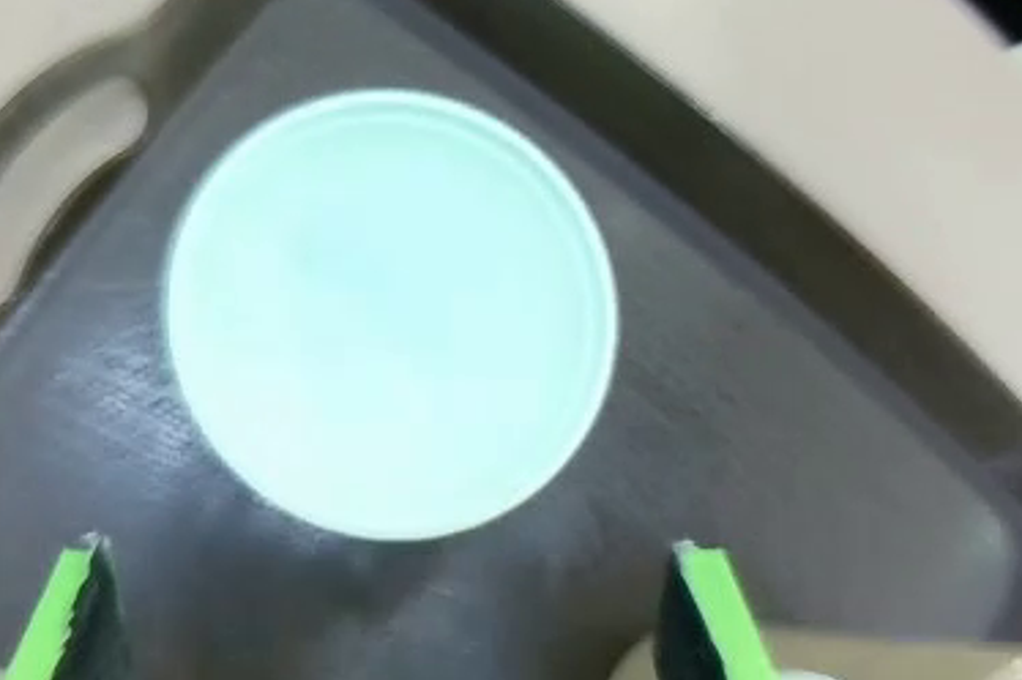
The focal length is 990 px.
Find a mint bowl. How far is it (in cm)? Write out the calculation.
Location: (386, 318)
Edges: (162, 315), (616, 315)
Apparent span = 616 - 162 = 454 px
Real span ≈ 11.4 cm
Distance from the camera = focal length × real span / apparent span = 990 × 11.4 / 454 = 24.9 cm
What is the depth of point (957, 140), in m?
0.345
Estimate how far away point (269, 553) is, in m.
0.281
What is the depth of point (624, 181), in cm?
31.6
